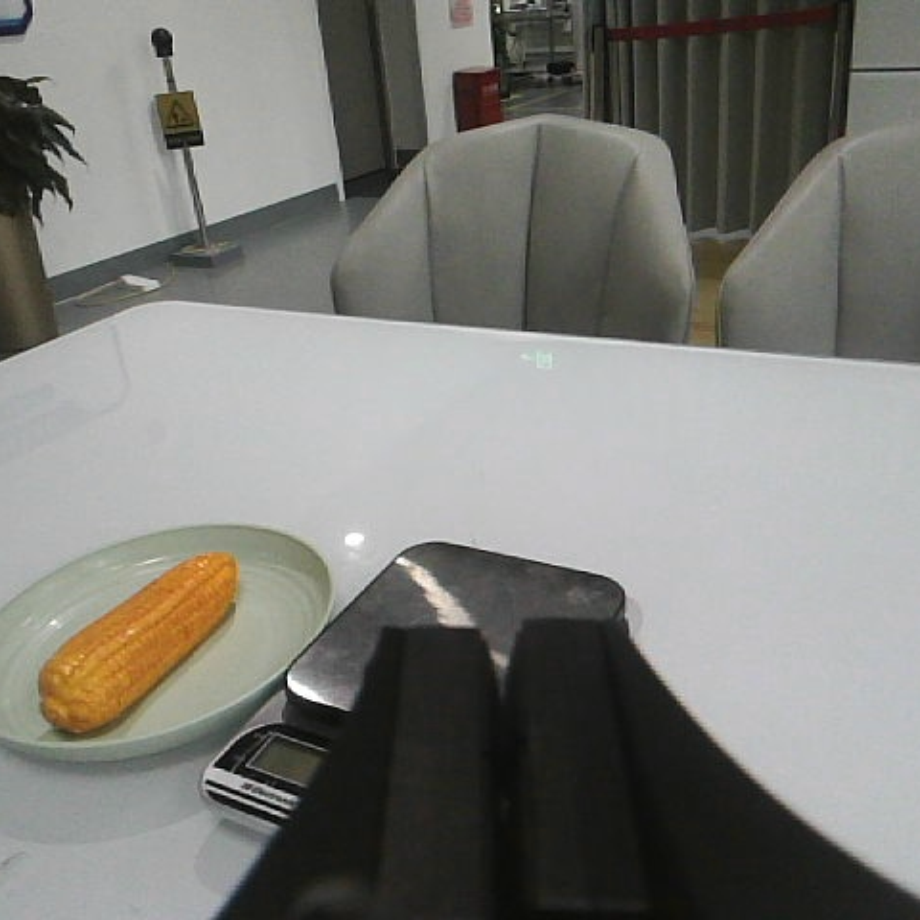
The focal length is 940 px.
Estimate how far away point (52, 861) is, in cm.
41.8
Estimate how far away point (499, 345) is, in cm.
97.2
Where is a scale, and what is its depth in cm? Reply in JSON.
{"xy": [439, 583], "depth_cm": 51.8}
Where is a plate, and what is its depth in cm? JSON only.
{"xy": [282, 608], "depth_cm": 55.9}
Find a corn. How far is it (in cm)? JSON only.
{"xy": [121, 656], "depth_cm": 47.8}
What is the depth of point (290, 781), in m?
0.416
